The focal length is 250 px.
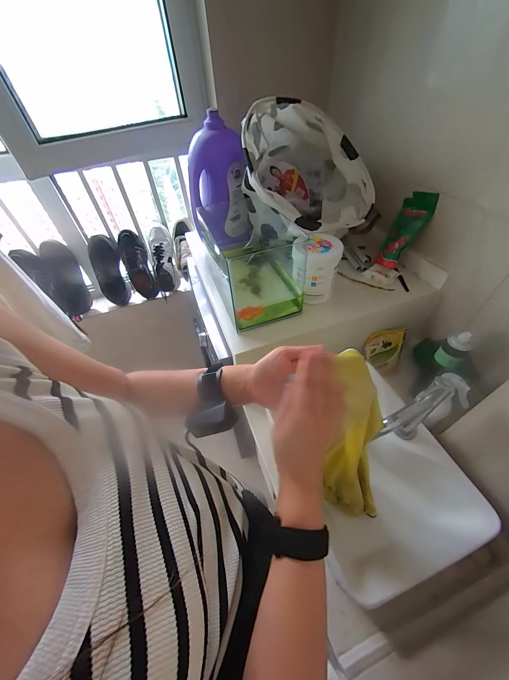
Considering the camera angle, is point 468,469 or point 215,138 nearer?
point 468,469

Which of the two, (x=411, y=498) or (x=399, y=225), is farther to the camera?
(x=399, y=225)

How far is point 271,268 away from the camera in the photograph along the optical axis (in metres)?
0.719

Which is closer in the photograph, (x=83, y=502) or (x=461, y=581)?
(x=83, y=502)

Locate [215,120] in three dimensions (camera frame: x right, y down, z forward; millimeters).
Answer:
(-108, -615, 703)

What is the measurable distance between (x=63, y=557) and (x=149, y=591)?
0.192 feet

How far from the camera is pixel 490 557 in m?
0.491

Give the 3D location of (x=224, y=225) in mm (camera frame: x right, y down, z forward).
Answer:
(-103, -394, 862)

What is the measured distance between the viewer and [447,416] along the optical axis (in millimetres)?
564

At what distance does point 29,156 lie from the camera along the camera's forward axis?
0.739m

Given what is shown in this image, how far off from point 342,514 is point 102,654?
1.699ft

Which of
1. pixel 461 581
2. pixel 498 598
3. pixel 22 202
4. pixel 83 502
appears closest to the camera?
pixel 83 502

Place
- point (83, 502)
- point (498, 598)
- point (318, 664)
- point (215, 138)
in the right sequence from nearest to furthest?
point (83, 502), point (318, 664), point (498, 598), point (215, 138)

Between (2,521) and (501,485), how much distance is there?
0.714 meters

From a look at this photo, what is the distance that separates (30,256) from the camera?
3.498 feet

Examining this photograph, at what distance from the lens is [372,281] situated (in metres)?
0.738

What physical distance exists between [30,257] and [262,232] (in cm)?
100.4

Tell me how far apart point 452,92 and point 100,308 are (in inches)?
62.03

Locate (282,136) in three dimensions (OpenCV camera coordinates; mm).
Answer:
(84, -602, 741)

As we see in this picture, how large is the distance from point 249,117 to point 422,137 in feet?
2.477

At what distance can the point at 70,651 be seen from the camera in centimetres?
12.7

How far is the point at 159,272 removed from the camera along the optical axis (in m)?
1.132

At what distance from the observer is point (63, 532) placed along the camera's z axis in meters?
0.164
